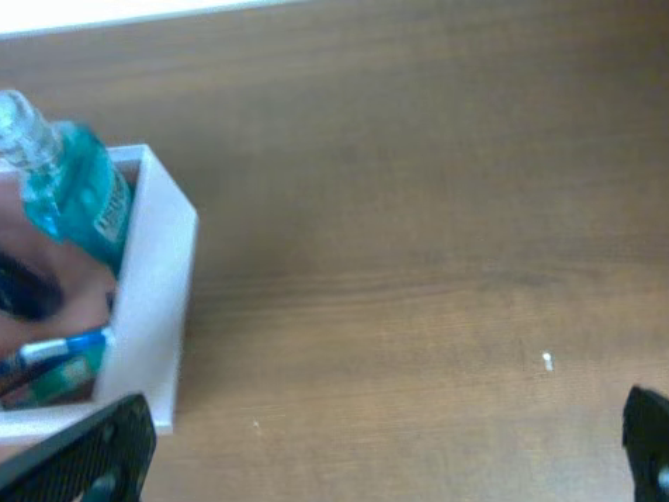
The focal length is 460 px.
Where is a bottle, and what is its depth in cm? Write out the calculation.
Position in the image: (76, 191)
Opposite edges: (24, 201), (105, 150)
Apparent size = √((105 − 24)² + (201 − 150)²) = 96 px
Physical size ≈ 5.9 cm
Distance = focal length × physical size / apparent size = 460 × 5.9 / 96 = 28.3 cm
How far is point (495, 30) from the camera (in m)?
0.51
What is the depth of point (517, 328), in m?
0.35
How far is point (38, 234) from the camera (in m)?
0.42
